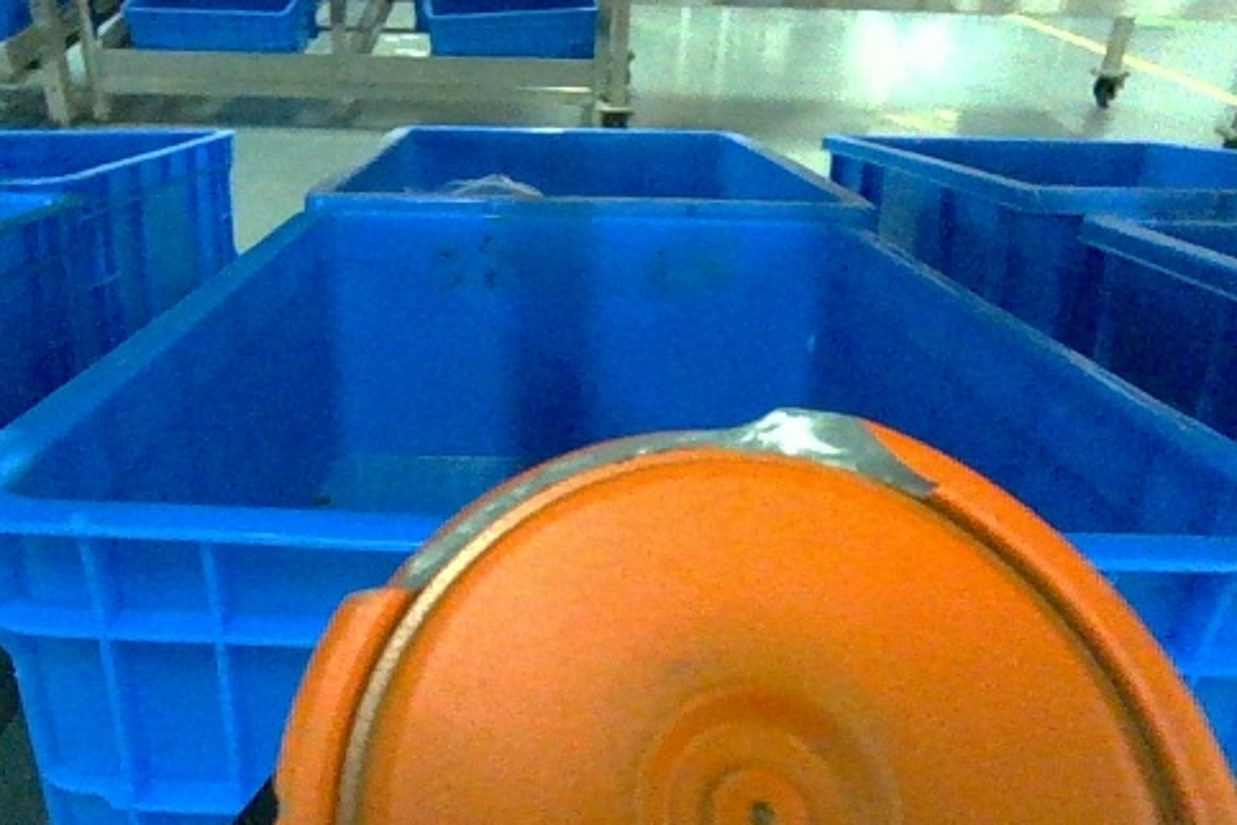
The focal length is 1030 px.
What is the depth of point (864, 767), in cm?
7.2
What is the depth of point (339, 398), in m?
0.639
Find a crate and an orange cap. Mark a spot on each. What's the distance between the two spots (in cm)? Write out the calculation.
Crate: at (987, 211), depth ≈ 69.5 cm
Orange cap: at (749, 736), depth ≈ 7.3 cm
Gap in the image plane ≈ 36.4 cm
Depth gap = 69.5 − 7.3 = 62.2 cm
Total distance = √(gap in the image plane² + depth gap²) = √(36.4² + 62.2²) = 72.1 cm
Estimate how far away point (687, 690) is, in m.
0.074
